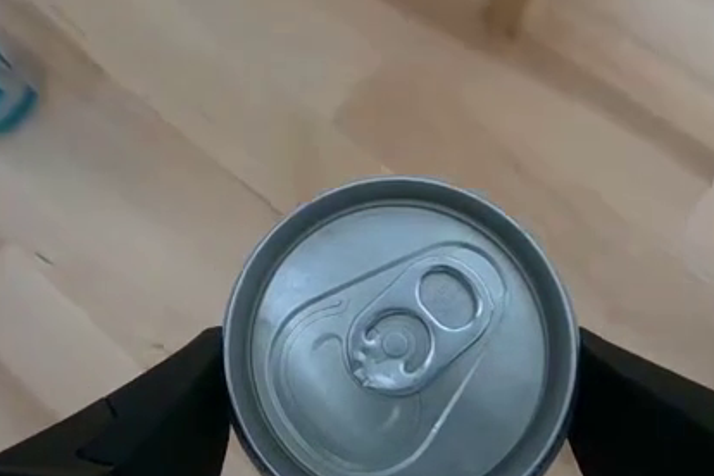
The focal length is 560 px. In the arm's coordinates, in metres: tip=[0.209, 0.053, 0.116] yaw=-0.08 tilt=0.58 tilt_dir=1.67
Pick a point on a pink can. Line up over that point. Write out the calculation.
Pink can: pixel (399, 356)
Spot straight below the gripper: (401, 349)
Gap right in the image ~ 0.000 m
Gap up in the image ~ -0.001 m
Image right, in the arm's axes = (cos(yaw), sin(yaw)) = (cos(-0.08), sin(-0.08)) = (0.997, -0.080)
Image up, in the arm's axes = (-sin(yaw), cos(yaw)) = (0.080, 0.997)
Move = gap right * image right + gap up * image up = 0.000 * (0.997, -0.080) + (-0.001) * (0.080, 0.997) = (0.000, -0.001) m
New position = tip + move = (0.209, 0.053) + (0.000, -0.001) = (0.209, 0.052) m
Length of the move = sqrt(0.000**2 + (-0.001)**2) = 0.001 m
Lined up to begin with (within 0.02 m)? 0.001 < 0.02, so yes
